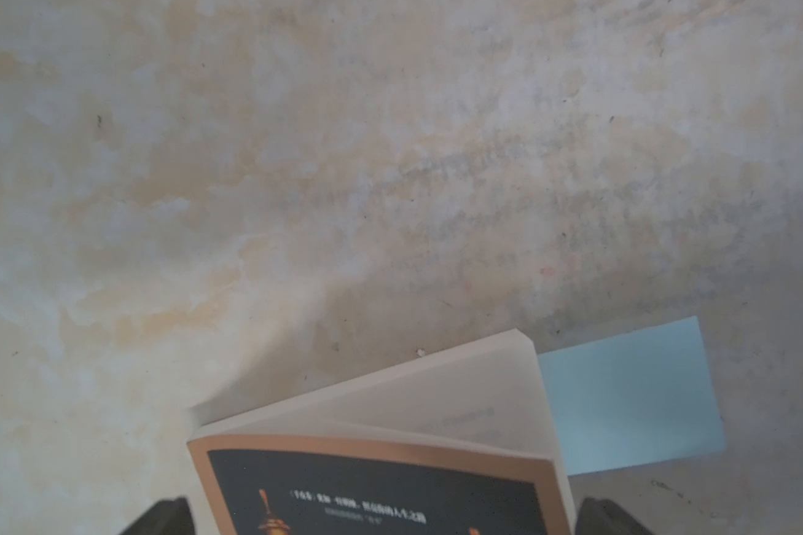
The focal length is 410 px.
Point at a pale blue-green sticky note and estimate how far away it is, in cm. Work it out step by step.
Location: (629, 387)
Edges: (554, 421), (711, 382)
Apparent span = sqrt((711 - 554)^2 + (421 - 382)^2) = 162 px
Actual span ≈ 6.7 cm
Distance from the camera = focal length * actual span / apparent span = 410 * 6.7 / 162 = 17.0 cm
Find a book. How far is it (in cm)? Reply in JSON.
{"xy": [387, 488], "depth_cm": 12.8}
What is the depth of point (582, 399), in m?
0.174
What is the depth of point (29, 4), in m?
0.159
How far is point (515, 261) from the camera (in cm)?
16.8
